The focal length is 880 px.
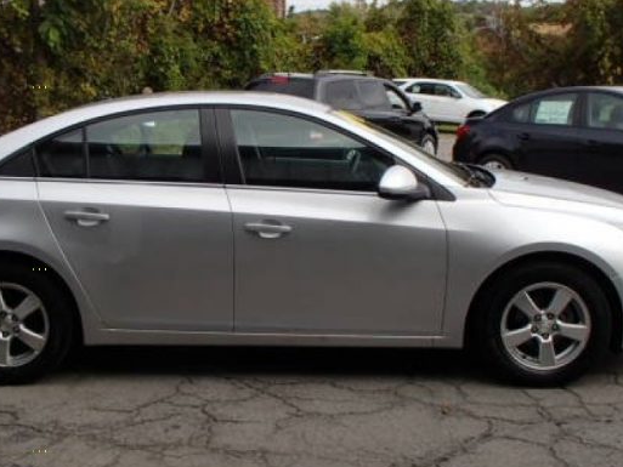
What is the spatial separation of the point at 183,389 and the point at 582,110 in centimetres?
674

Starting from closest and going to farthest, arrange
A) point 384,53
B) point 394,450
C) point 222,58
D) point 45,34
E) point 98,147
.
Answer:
point 394,450, point 98,147, point 45,34, point 222,58, point 384,53

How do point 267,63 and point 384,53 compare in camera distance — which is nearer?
point 267,63

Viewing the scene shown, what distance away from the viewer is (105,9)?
1495 centimetres

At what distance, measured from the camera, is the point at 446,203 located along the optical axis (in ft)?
14.9

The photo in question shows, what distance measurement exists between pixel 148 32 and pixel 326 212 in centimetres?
1558

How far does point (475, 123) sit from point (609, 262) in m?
6.63

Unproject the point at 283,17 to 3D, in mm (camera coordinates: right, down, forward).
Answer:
(-853, -6590, 26694)

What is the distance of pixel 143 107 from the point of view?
184 inches

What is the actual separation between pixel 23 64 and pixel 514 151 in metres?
8.90

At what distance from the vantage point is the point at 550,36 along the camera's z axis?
31067mm

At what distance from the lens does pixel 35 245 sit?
14.5 ft

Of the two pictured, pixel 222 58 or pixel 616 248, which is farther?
pixel 222 58

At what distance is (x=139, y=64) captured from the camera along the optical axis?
18.2 meters

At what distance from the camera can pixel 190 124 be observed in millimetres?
4654

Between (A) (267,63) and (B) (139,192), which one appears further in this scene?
(A) (267,63)

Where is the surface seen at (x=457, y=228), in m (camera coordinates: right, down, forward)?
(0.73, -0.03, 4.49)

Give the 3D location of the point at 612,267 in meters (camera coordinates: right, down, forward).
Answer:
(1.52, 0.17, 4.52)

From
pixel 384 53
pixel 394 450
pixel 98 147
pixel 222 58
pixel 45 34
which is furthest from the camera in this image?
pixel 384 53

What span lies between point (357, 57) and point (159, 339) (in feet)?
76.2

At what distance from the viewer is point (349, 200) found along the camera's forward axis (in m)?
4.54

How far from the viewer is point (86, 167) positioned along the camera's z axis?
4.61 meters

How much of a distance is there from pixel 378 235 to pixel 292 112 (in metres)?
0.81
